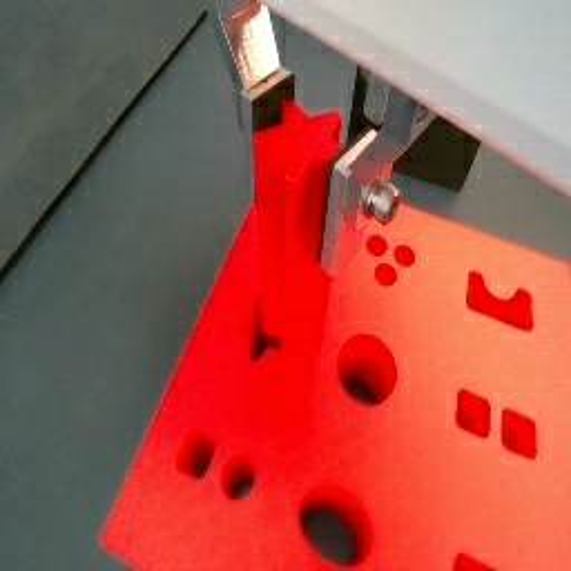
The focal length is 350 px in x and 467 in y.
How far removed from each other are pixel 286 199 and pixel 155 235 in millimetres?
236

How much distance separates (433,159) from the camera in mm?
337

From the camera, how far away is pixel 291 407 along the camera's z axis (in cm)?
20.2

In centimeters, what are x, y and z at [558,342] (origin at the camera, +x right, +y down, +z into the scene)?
(17.7, 2.6, 21.9)

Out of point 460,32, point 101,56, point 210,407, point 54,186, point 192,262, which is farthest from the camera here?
point 101,56

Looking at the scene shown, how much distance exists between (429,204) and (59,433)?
1.141 ft

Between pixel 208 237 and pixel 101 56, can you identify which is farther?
pixel 101 56

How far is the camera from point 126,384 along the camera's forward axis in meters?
0.26

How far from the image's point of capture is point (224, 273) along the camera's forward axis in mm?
245

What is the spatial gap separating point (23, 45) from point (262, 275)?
33.1 centimetres

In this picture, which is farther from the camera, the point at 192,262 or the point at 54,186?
the point at 54,186

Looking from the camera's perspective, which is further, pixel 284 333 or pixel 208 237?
pixel 208 237

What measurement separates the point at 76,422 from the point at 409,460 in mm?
224

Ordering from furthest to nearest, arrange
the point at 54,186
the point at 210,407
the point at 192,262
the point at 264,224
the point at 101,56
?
the point at 101,56 > the point at 54,186 > the point at 192,262 > the point at 210,407 > the point at 264,224

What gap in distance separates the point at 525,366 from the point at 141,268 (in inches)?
11.52

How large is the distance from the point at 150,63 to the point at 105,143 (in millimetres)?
106

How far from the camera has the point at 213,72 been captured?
44.3 centimetres

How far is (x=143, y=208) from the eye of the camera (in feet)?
1.11

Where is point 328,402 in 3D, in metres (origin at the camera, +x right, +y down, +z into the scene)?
(0.029, 0.050, 0.204)

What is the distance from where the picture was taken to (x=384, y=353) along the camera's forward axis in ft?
0.72

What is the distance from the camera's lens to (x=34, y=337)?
0.28 meters

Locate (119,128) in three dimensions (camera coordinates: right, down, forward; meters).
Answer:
(-0.181, -0.137, 0.395)

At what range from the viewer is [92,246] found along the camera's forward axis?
31.9 cm
